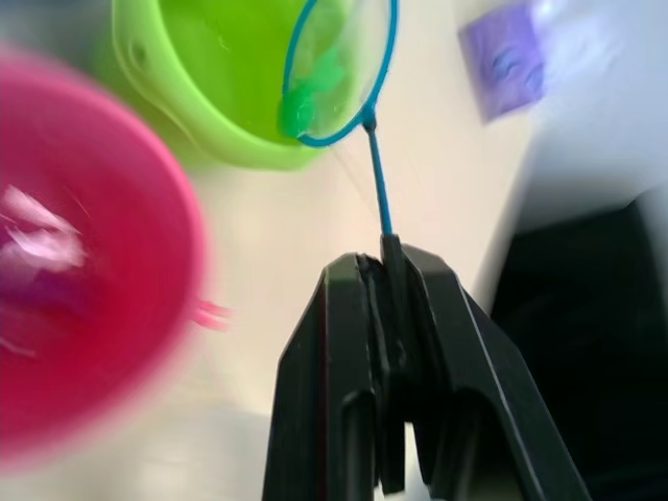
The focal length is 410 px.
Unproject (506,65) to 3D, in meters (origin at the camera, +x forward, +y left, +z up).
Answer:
(0.532, -0.228, 0.240)

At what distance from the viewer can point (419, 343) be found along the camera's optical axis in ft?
0.21

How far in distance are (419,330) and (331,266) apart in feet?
0.07

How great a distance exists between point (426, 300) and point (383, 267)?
0.048ft

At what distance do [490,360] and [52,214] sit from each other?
0.575 ft

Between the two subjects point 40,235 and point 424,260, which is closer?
point 424,260

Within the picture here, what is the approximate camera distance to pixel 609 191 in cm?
81.1

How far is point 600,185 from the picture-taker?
31.74 inches

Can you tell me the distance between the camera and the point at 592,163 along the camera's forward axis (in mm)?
782

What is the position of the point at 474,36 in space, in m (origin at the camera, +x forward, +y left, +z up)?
(0.528, -0.184, 0.276)

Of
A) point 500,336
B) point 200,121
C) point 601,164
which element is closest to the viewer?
point 500,336

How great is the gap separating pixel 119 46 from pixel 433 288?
15.2 centimetres

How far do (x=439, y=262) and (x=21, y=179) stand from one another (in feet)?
0.53

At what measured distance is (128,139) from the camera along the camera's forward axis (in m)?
0.14

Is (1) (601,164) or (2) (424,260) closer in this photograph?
(2) (424,260)

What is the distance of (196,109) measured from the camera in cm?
15.6

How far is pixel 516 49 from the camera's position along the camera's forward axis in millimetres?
525

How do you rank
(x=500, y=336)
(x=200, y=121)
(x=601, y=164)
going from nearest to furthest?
1. (x=500, y=336)
2. (x=200, y=121)
3. (x=601, y=164)

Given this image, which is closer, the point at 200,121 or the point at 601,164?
the point at 200,121

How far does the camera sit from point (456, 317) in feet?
0.21

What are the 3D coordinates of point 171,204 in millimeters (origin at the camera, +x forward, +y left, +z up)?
(151, 60, 16)

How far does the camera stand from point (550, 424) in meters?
0.06

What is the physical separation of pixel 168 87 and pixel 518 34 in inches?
20.34
